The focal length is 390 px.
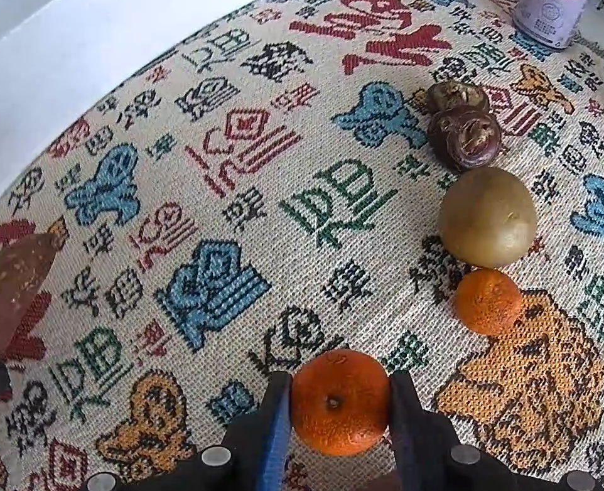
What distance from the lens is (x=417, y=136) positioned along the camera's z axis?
22.4 centimetres

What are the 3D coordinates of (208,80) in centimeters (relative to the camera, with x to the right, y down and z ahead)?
(-6.8, -11.9, 25.6)

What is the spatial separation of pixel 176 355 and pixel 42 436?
0.307 ft

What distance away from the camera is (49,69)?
0.201 metres

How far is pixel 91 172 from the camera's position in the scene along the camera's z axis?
0.224 meters

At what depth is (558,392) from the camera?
15.2cm

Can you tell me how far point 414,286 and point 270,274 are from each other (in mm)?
70

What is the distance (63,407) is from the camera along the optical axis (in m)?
0.159

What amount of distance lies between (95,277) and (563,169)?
0.293 m

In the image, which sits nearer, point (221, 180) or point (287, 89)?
point (221, 180)

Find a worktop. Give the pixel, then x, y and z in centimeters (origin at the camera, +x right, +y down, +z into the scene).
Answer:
[231,203], at (-3.8, -2.3, 20.6)

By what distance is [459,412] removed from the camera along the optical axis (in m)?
0.152

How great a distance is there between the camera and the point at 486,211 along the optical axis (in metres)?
0.152

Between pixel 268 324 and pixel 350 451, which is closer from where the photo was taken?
pixel 350 451

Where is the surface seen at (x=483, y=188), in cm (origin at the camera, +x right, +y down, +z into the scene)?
(7.9, -2.7, 15.5)

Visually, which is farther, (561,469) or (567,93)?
(567,93)

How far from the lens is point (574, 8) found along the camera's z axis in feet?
0.765

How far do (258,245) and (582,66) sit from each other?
34.8 centimetres

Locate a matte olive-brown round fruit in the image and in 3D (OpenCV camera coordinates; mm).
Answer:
(488, 218), at (79, -13, 152)
